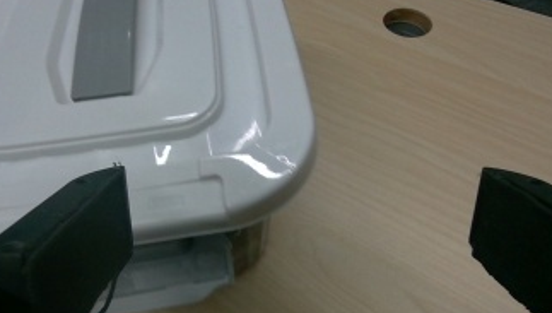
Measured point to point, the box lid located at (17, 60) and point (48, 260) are 0.181 m apart.
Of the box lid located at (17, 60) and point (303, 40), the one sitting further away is point (303, 40).
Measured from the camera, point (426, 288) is 0.237 m away.
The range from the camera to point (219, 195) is 0.137 m.
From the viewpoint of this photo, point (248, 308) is 0.232 m away.
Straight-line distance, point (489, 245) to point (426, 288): 0.168 m.
